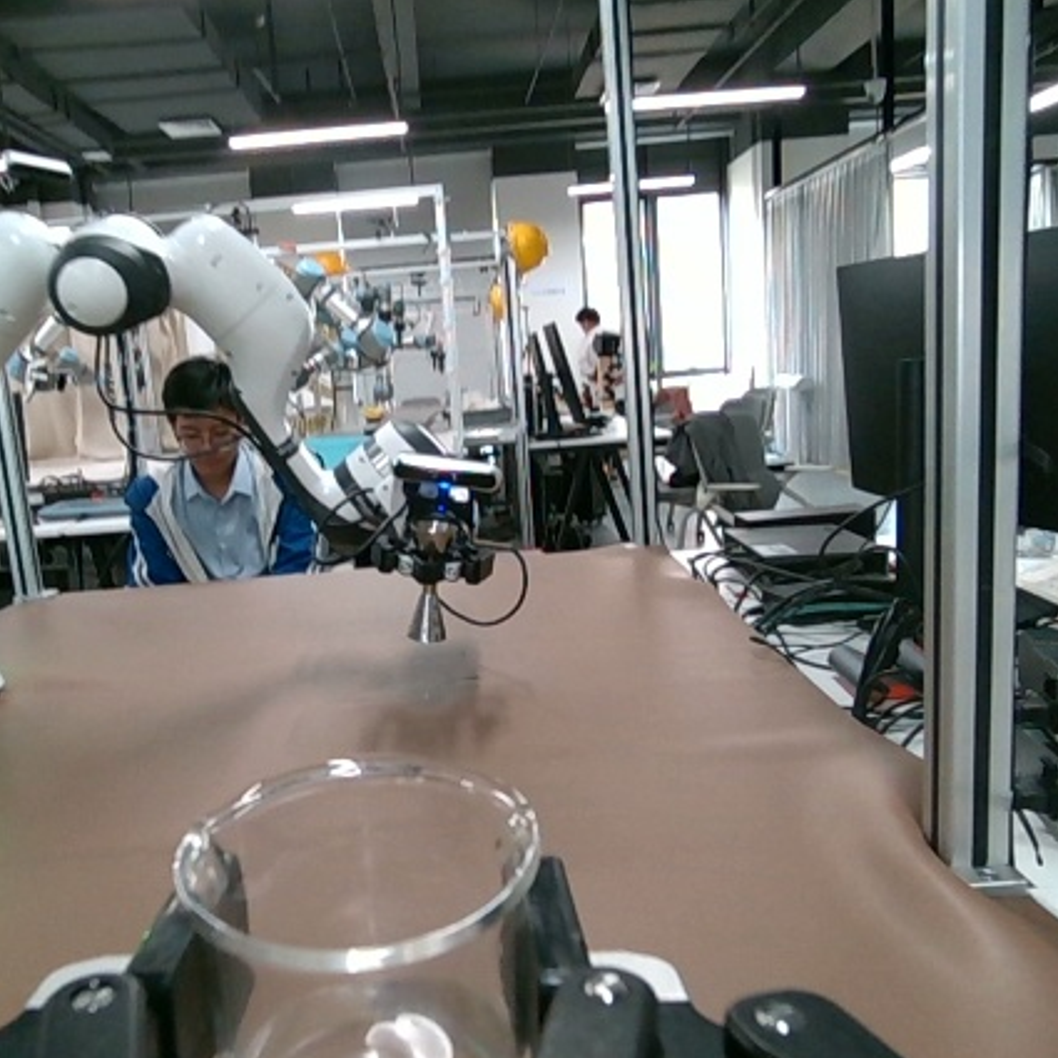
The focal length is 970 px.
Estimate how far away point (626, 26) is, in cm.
162.2
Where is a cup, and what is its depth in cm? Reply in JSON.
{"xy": [354, 892], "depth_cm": 16.2}
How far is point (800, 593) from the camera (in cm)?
122.9
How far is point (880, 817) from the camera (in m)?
0.71
